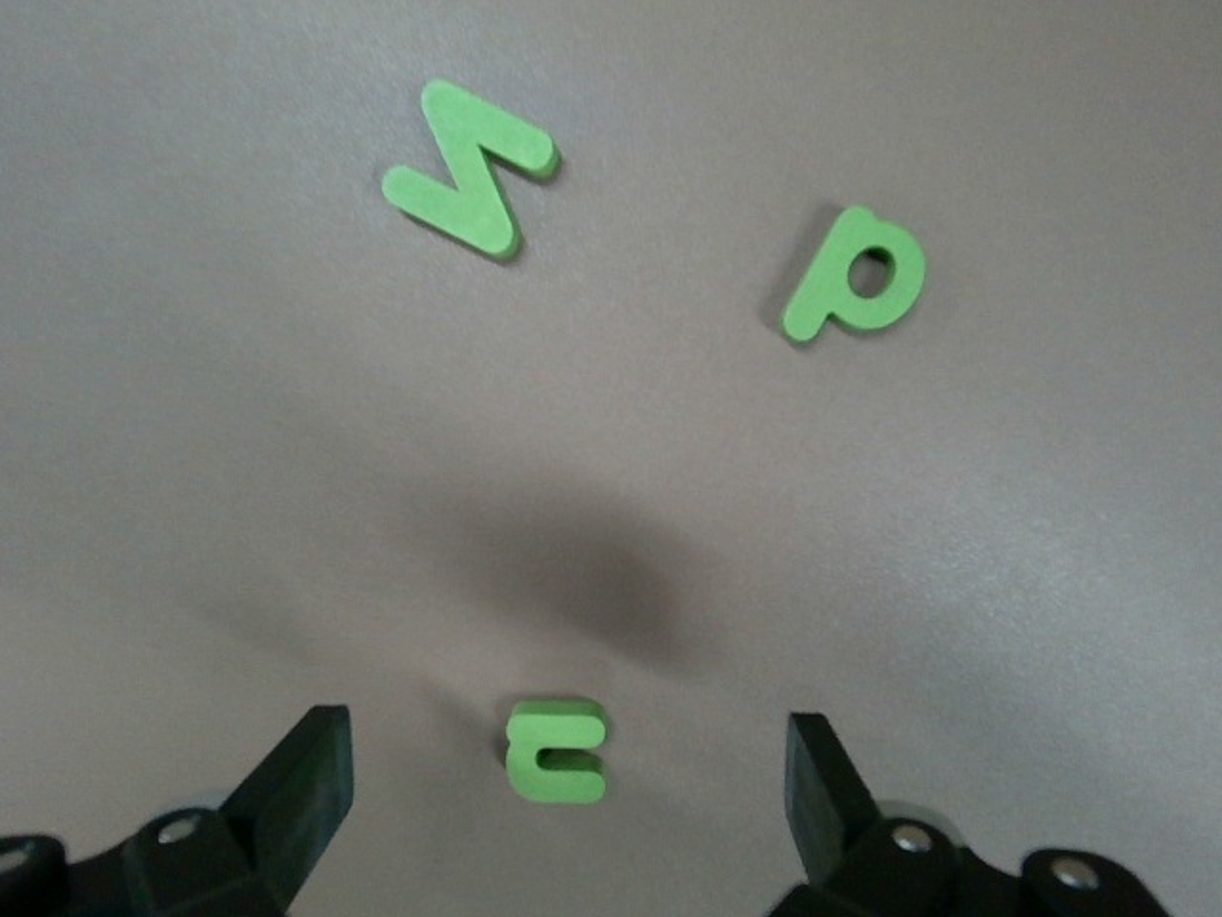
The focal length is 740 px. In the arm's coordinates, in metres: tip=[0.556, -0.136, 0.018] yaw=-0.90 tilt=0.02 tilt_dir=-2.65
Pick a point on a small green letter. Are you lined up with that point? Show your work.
Small green letter: pixel (556, 751)
Where the gripper would land: (575, 712)
Gap right in the picture ≈ -0.006 m
Gap up in the picture ≈ -0.014 m
Picture right, in the arm's axes = (cos(yaw), sin(yaw)) = (cos(-0.90), sin(-0.90)) = (0.622, -0.783)
Picture up, in the arm's axes = (-sin(yaw), cos(yaw)) = (0.783, 0.622)
Move = gap right × picture right + gap up × picture up = -0.006 × (0.622, -0.783) + (-0.014) × (0.783, 0.622) = (-0.015, -0.004) m
New position = tip + move = (0.556, -0.136) + (-0.015, -0.004) = (0.541, -0.140) m
Length of the move = √((-0.015)² + (-0.004)²) = 0.016 m
Lined up (within 0.02 m)? 0.016 < 0.02, so yes
